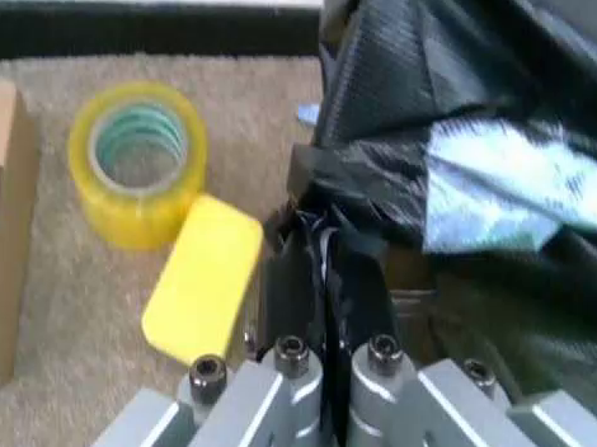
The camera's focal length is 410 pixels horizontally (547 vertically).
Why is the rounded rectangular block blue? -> The rounded rectangular block isn't blue; it is yellow.
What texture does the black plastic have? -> Shiny and wrinkled
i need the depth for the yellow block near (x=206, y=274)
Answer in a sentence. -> The camera sees the yellow block near (x=206, y=274) at a depth of 347 mm.
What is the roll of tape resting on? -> The roll of tape is resting on the beige carpet.
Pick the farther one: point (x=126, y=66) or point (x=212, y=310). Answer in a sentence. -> Seen from the camera, of point (x=126, y=66) and point (x=212, y=310) the further one is point (x=126, y=66).
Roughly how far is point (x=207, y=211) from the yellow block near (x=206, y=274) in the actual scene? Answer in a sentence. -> The Euclidean distance from point (x=207, y=211) to the yellow block near (x=206, y=274) measures 47 mm.
